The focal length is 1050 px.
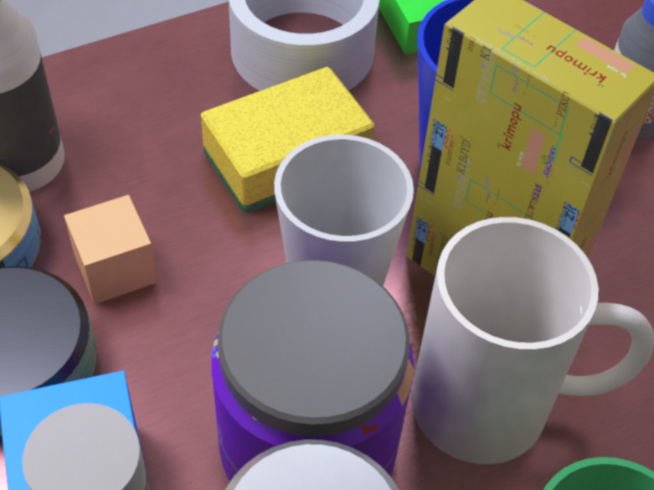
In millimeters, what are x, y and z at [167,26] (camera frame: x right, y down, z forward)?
(-108, -148, 713)

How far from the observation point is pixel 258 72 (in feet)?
2.189

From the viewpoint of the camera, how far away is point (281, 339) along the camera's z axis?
445 mm

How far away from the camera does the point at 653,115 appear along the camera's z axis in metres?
0.649

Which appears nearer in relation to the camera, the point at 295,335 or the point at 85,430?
the point at 85,430

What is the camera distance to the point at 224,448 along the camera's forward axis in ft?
1.595

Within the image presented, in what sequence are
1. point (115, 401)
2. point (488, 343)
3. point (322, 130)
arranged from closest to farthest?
point (488, 343)
point (115, 401)
point (322, 130)

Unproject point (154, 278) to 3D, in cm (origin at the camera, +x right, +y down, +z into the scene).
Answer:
(-9.6, 1.9, 58.2)

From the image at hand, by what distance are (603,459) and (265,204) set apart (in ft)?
0.858

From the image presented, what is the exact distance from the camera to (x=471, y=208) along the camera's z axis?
0.533m

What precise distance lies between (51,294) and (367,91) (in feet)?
0.834

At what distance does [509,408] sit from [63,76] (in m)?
0.372

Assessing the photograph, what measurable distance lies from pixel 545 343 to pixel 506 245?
6.7 cm

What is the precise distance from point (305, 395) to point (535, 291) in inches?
5.65

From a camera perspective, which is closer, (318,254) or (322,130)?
(318,254)

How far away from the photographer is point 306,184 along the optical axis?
0.539m

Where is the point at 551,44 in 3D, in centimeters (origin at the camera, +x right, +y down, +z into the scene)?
(9.8, -8.7, 45.8)

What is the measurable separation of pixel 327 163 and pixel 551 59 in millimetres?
133

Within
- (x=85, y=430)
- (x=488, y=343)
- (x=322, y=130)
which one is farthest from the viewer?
(x=322, y=130)

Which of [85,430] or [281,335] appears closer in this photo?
[85,430]

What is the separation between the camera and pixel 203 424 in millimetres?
535

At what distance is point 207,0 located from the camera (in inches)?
85.11

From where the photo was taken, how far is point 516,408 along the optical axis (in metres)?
0.481
